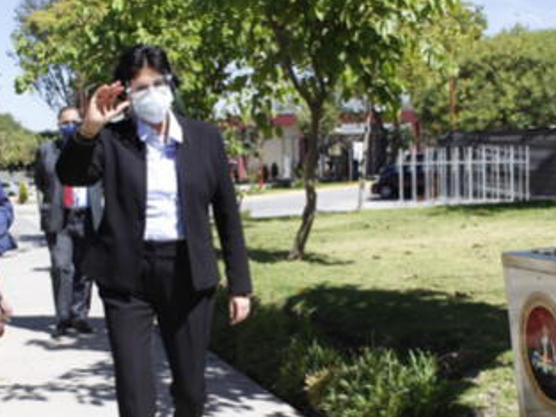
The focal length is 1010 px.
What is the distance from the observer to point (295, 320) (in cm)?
818

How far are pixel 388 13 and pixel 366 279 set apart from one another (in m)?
3.03

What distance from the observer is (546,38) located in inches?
2043

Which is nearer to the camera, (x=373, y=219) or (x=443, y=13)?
(x=443, y=13)

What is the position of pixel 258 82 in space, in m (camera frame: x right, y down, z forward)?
(-0.25, -1.58, 12.76)

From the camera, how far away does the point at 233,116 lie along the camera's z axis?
1614 cm

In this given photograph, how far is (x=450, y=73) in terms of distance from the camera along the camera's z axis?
12.7 m

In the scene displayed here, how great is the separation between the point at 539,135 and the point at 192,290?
79.3 ft

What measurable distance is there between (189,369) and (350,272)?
725cm

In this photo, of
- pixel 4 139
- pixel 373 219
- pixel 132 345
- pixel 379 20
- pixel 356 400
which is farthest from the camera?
pixel 4 139

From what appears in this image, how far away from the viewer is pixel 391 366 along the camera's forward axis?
561cm

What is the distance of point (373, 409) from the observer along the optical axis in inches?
210

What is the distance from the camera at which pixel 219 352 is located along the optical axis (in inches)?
325

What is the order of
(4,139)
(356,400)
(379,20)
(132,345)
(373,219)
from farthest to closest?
1. (4,139)
2. (373,219)
3. (379,20)
4. (356,400)
5. (132,345)

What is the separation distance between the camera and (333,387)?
575cm

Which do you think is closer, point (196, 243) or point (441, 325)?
point (196, 243)

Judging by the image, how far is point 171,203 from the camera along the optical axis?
4.30 meters

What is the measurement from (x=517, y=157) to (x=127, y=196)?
2455cm

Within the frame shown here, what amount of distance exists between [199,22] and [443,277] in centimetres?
538

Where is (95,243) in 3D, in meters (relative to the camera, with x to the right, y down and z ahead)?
(-0.79, 0.15, 4.33)

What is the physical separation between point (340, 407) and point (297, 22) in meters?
7.18

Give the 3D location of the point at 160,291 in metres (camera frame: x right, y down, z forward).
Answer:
(-0.50, 0.36, 4.30)

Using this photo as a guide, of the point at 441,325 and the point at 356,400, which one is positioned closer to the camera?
the point at 356,400
